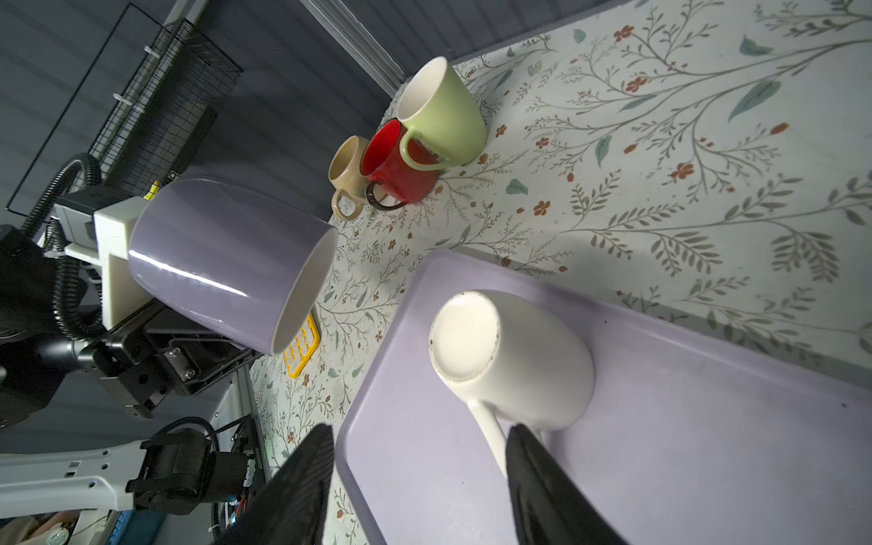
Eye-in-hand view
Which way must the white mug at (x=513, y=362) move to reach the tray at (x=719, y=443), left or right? right
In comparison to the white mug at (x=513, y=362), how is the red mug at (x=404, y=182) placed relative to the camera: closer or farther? farther
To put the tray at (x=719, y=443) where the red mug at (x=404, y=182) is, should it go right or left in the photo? left
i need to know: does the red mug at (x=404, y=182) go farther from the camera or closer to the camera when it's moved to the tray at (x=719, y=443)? closer
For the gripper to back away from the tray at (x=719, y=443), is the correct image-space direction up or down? up
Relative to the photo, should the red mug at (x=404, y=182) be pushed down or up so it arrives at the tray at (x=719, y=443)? down
